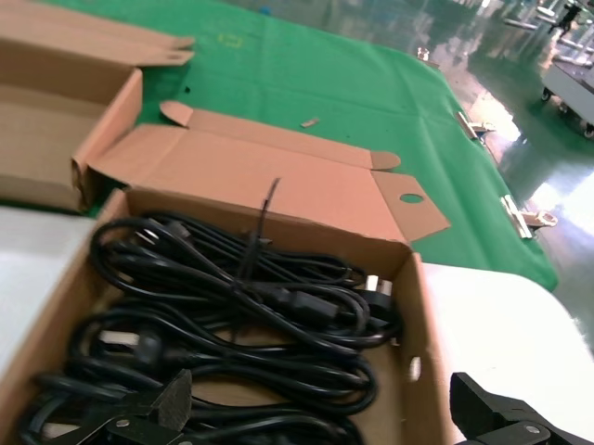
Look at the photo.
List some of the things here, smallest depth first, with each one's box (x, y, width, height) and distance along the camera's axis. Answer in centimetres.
- black power cable: [20, 358, 344, 87], 20.0 cm
- black power cable: [70, 298, 307, 117], 23.9 cm
- black power cable: [90, 212, 311, 144], 23.9 cm
- open cardboard box: [0, 186, 452, 259], 25.9 cm
- open cardboard box: [0, 0, 193, 210], 40.8 cm
- metal clamp: [500, 195, 33, 44], 48.1 cm
- metal clamp: [522, 210, 36, 20], 48.9 cm
- green cloth: [53, 0, 504, 289], 58.8 cm
- metal clamp: [455, 111, 24, 29], 62.3 cm

